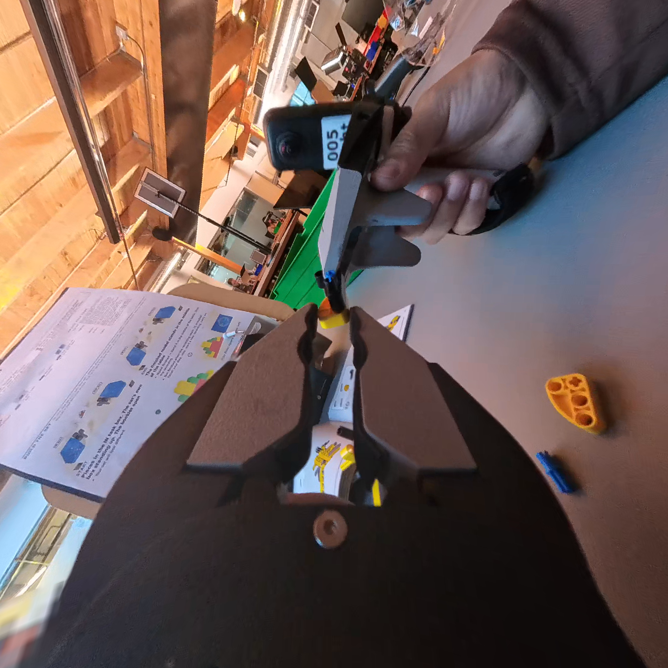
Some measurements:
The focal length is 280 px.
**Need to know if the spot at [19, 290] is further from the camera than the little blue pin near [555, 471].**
Yes

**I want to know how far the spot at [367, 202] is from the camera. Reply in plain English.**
The depth of the spot at [367, 202] is 16.0 cm.

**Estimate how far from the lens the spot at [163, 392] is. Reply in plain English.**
From where the picture was taken, the spot at [163, 392] is about 38.7 cm away.

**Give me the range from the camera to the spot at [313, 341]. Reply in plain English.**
From where the picture was taken, the spot at [313, 341] is about 39.5 cm away.

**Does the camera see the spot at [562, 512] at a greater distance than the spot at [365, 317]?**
No

